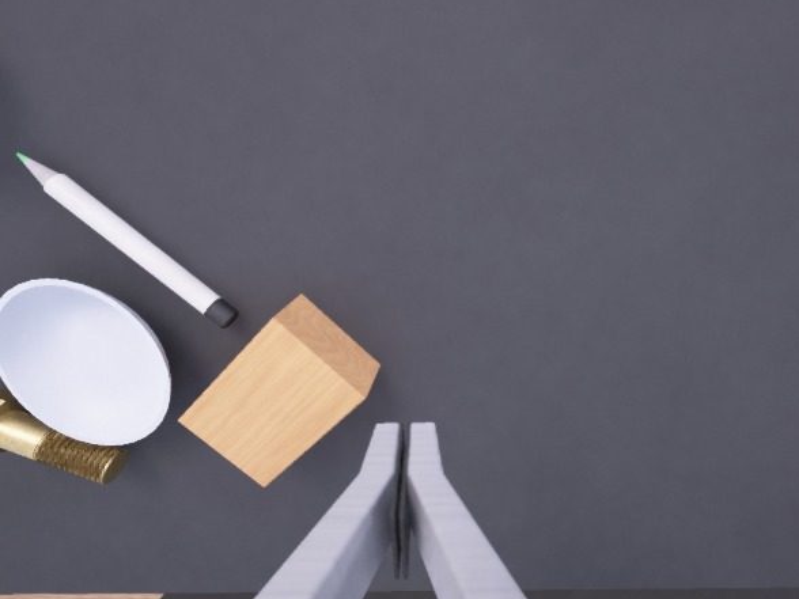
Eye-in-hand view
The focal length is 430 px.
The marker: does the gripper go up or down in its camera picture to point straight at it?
up

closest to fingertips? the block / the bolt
the block

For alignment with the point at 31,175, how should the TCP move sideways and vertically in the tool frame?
17.7 centimeters left / 6.8 centimeters up

